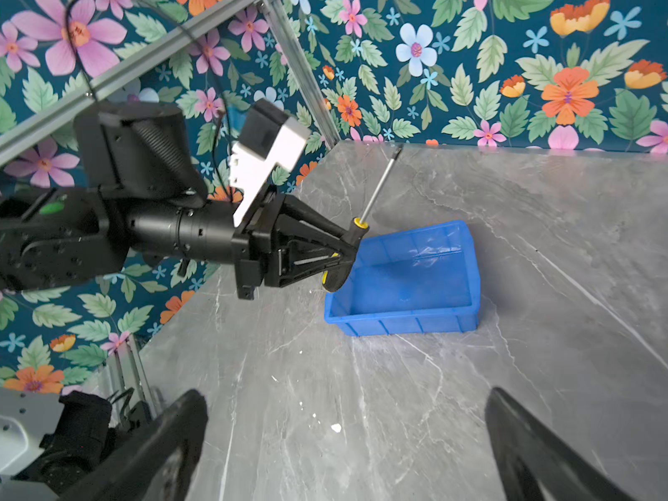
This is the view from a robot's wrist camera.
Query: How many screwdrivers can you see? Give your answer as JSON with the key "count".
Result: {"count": 1}
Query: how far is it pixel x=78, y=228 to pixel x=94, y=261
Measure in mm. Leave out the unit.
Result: 27
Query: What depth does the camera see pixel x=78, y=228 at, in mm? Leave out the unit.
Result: 226
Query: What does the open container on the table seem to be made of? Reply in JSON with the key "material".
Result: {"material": "plastic"}
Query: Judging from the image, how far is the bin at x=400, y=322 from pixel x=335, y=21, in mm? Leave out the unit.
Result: 619
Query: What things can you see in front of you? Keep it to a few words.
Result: robot arm, screwdriver, blue bin, grey table, floral wall
